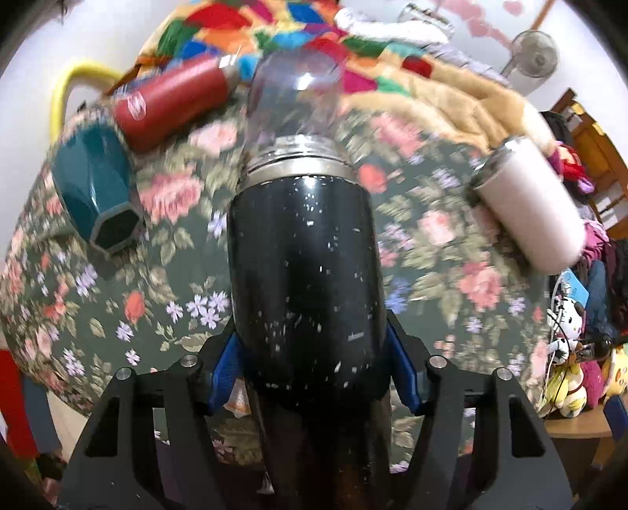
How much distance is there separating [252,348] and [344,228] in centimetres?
5.5

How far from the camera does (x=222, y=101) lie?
189mm

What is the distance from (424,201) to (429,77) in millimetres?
522

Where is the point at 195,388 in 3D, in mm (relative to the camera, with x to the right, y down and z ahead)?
(-40, 46, 65)

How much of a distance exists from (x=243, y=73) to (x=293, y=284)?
457 mm

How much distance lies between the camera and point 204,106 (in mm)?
177

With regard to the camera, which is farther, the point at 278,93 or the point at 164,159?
the point at 164,159

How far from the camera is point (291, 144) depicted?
10.4 centimetres

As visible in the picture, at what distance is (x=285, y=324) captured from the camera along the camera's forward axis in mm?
77

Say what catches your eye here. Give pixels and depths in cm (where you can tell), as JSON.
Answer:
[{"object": "red bottle", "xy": [172, 102], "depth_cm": 14.9}, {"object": "clear plastic cup", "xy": [294, 98]}, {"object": "black speckled metal cup", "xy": [302, 267], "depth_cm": 8.0}, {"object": "teal hexagonal cup", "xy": [98, 192]}]

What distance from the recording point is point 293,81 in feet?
0.361

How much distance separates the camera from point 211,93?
6.67 inches

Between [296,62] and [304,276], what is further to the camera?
[296,62]

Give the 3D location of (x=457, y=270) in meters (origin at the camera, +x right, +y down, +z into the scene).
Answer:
(0.119, 0.015, 0.175)

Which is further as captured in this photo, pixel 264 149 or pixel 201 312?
pixel 201 312

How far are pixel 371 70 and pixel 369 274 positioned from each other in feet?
1.792

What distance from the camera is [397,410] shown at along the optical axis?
13.4 cm

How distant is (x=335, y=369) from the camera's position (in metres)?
0.075
